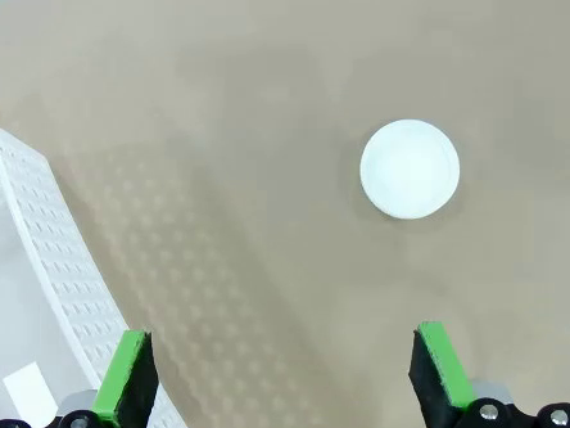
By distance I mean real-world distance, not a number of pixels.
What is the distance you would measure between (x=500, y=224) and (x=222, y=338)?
0.167m

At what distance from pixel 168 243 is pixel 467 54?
21.0 centimetres

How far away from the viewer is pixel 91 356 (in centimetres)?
18.7

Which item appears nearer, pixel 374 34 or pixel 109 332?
pixel 109 332

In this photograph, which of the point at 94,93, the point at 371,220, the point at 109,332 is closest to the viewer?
the point at 109,332

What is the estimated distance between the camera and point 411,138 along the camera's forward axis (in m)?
0.243

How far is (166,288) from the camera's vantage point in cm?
25.5

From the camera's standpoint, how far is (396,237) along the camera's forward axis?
0.810 feet

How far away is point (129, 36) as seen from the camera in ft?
0.908

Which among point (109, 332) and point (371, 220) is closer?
point (109, 332)

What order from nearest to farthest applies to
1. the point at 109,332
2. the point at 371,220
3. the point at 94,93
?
the point at 109,332
the point at 371,220
the point at 94,93

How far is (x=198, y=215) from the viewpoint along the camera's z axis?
0.258 m

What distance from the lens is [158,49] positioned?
273mm

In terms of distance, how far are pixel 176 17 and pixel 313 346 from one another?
0.713 feet

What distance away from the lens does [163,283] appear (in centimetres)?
25.6

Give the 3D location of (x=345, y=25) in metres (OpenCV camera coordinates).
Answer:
(0.037, -0.114, 0.264)

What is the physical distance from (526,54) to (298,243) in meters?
0.184

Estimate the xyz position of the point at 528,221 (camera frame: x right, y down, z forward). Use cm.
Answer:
(13.9, 0.5, 24.1)

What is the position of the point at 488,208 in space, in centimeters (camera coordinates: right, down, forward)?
(11.4, -0.3, 24.4)

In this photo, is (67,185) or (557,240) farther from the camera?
(67,185)

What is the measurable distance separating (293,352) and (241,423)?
0.168ft

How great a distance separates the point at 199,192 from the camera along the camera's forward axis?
260 mm

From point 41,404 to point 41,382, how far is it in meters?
0.015
